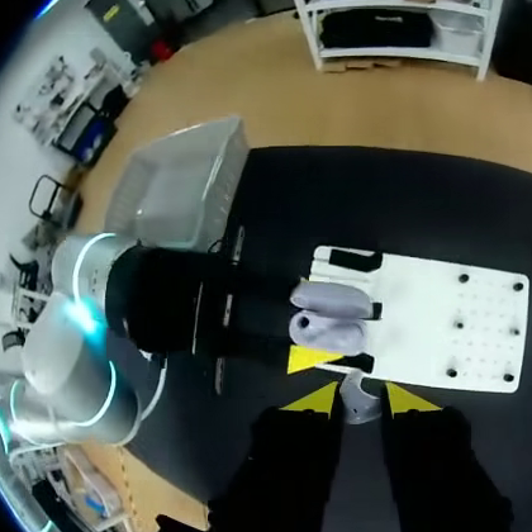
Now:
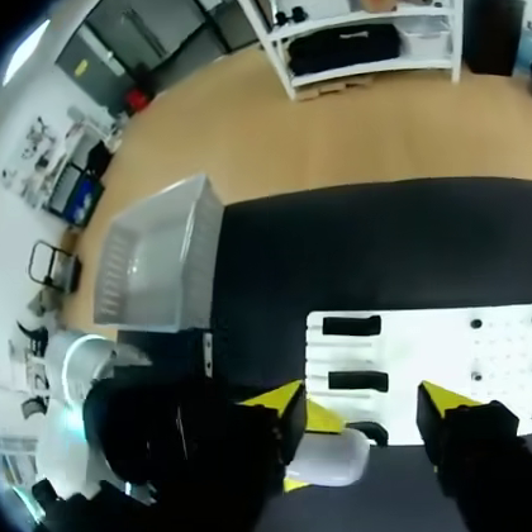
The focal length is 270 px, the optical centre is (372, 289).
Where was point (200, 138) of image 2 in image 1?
[221, 92]
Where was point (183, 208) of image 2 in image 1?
[213, 143]
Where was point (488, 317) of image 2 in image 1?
[474, 274]
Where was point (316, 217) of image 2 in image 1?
[336, 168]
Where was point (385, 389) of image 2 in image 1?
[378, 317]
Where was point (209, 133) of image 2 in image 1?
[231, 89]
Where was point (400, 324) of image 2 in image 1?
[398, 265]
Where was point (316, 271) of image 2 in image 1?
[328, 213]
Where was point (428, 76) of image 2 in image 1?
[455, 70]
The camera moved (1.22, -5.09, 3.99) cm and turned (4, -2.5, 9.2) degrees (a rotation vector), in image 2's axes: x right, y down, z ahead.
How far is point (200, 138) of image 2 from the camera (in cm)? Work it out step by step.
In image 1: (221, 92)
Lens distortion: too large to triangulate
Depth ≈ 162.0 cm
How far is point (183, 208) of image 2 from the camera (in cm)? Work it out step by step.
In image 1: (213, 143)
Lens distortion: too large to triangulate
Depth ≈ 38.8 cm
